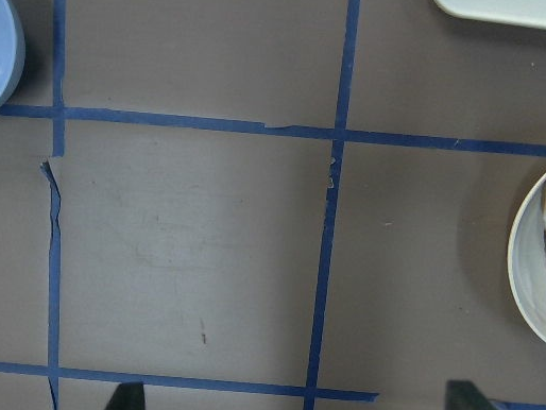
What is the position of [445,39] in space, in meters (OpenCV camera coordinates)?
(0.142, -0.136, 0.416)

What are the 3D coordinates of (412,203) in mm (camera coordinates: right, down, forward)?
(121, -1, 435)

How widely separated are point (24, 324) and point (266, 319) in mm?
221

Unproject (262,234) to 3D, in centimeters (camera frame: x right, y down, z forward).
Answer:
(-0.9, 2.6, 43.4)

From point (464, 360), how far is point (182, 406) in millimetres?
265

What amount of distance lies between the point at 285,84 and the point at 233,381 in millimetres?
272

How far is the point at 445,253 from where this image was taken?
44.2 cm

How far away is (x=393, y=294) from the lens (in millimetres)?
446

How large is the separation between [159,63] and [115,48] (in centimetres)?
3.9

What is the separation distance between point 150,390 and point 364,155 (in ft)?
0.95

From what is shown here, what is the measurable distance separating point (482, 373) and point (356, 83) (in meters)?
0.29

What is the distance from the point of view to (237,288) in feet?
1.45

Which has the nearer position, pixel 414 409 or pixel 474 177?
pixel 474 177

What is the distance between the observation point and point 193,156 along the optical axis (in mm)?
423

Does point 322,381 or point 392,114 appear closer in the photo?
point 392,114

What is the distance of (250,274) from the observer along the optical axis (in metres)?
0.44

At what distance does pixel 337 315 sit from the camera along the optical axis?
17.60 inches

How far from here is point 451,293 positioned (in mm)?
447

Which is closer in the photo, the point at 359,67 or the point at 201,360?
the point at 359,67

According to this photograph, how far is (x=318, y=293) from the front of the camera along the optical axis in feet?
1.46

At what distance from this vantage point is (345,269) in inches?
17.37
